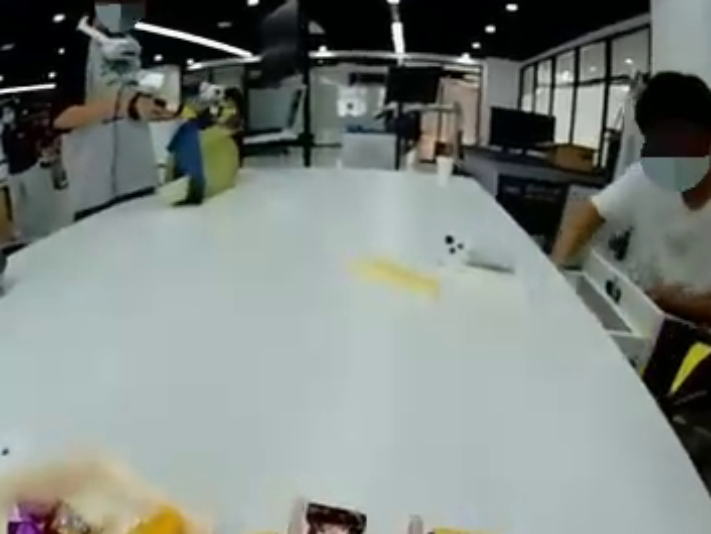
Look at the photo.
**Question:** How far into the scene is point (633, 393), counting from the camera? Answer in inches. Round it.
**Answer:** 14 in.

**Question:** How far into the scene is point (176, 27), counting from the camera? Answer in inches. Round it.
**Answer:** 181 in.

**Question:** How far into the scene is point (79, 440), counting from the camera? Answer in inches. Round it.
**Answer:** 11 in.

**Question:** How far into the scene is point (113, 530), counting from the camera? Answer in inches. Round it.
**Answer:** 7 in.

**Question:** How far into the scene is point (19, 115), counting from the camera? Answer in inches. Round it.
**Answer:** 136 in.

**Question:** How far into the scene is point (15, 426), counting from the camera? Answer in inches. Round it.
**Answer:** 11 in.

